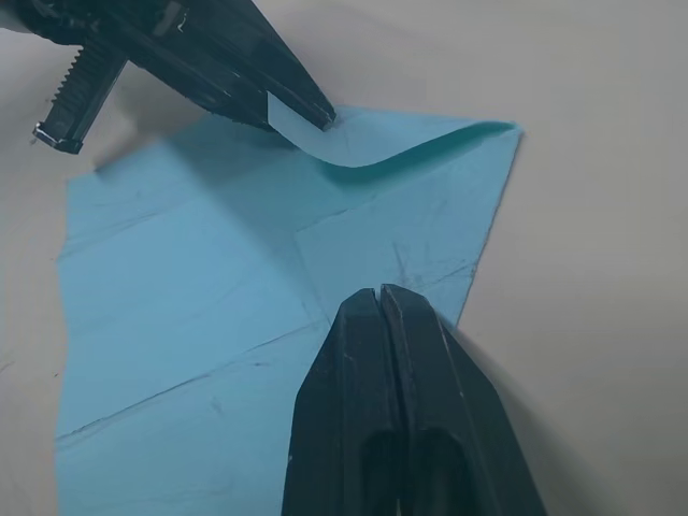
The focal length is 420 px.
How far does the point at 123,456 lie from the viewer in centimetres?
9.7

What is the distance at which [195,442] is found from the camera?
0.304ft

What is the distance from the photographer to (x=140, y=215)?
0.467ft

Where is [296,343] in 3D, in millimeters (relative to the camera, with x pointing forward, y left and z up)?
(101, 12, -21)

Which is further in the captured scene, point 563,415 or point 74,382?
point 74,382

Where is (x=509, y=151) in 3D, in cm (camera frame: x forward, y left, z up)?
(11.1, -4.4, 2.8)

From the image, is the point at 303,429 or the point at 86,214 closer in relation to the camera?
the point at 303,429

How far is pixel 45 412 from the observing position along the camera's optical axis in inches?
4.37

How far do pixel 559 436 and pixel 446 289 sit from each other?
37 millimetres

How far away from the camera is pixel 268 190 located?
0.425ft

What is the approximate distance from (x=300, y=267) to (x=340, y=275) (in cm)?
1.2

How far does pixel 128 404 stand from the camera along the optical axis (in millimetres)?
103

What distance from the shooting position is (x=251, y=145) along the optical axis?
5.66 inches

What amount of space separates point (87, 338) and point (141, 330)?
0.019 m

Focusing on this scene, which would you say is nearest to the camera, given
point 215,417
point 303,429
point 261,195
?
point 303,429

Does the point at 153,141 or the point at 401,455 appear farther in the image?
the point at 153,141

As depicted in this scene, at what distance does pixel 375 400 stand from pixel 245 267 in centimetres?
6.7

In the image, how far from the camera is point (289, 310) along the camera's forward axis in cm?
10.6

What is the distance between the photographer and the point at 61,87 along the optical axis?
14.6 centimetres

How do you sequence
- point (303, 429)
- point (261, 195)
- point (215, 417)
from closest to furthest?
point (303, 429)
point (215, 417)
point (261, 195)

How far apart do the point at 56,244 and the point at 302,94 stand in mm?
106

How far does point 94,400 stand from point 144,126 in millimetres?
114

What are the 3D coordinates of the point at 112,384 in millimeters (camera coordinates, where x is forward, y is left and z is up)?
(107, 60, -33)
